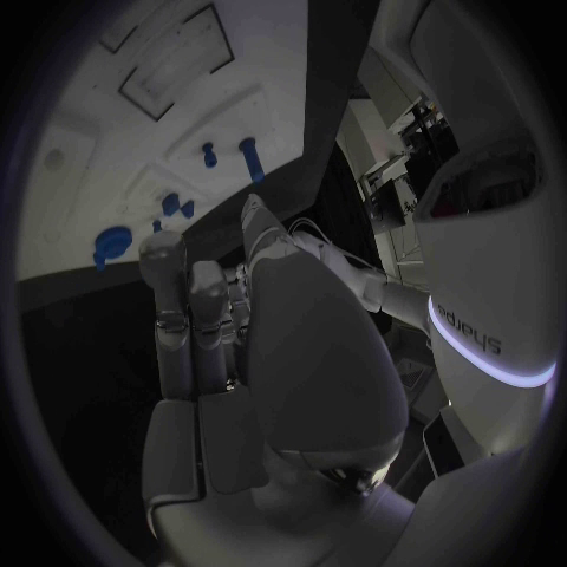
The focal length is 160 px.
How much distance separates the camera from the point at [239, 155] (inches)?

That's 7.2 in.

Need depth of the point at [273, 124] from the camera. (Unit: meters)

0.163 m from the camera.

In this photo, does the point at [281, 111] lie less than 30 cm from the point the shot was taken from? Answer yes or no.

Yes

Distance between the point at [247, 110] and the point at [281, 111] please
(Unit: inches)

Roughly 1.9 in in a straight line.

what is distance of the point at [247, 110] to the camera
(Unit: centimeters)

The depth is 12.3 cm.

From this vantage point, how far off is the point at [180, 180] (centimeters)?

Roughly 16.2 cm.

